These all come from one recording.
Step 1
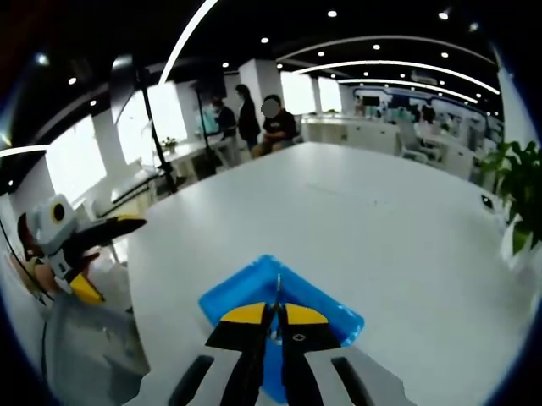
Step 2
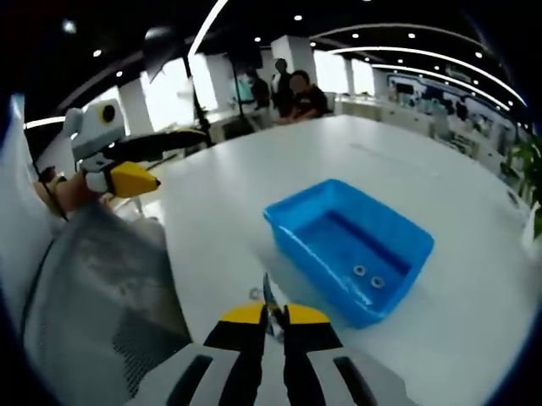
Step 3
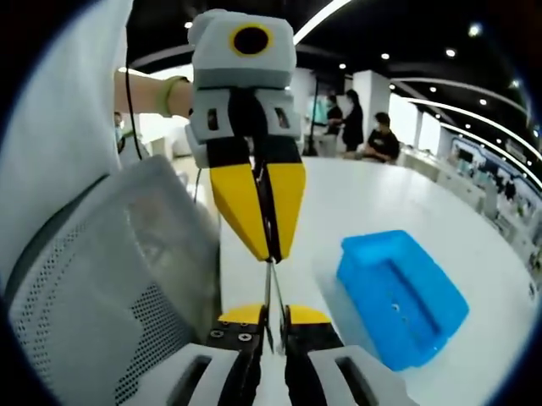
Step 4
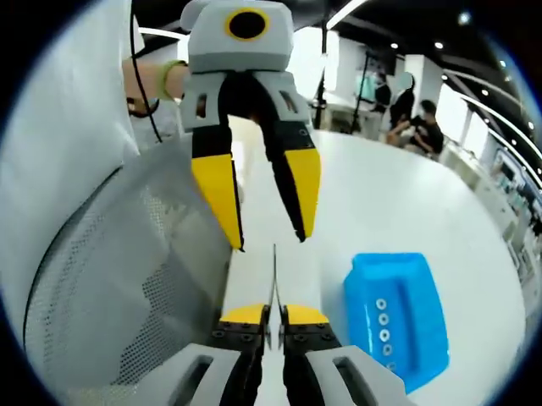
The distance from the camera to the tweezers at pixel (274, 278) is 21.5 cm.
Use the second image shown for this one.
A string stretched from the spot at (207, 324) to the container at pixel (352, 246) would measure 19.6 cm.
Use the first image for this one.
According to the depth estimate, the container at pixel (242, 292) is 24.4 cm from the camera.
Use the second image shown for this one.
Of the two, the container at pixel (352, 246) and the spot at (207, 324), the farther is the container at pixel (352, 246).
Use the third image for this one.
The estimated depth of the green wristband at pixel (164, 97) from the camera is 15.1 cm.
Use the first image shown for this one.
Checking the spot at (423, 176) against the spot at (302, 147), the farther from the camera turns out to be the spot at (302, 147).
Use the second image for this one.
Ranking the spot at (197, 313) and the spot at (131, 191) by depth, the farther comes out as the spot at (197, 313).
